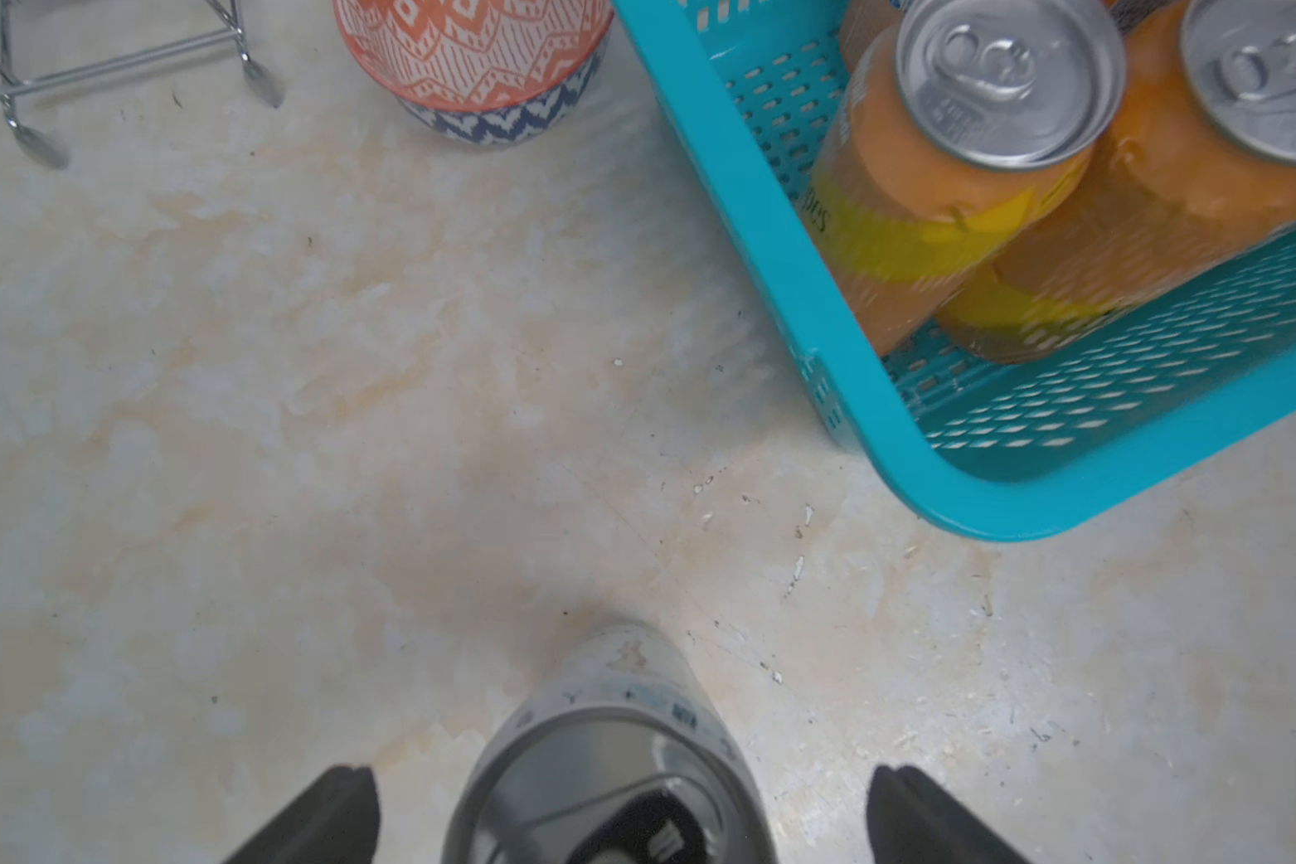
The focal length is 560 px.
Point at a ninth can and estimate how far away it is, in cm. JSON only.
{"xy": [609, 801], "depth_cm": 8.9}
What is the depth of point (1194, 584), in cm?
22.5
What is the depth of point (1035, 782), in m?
0.22
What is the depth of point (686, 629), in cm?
22.9
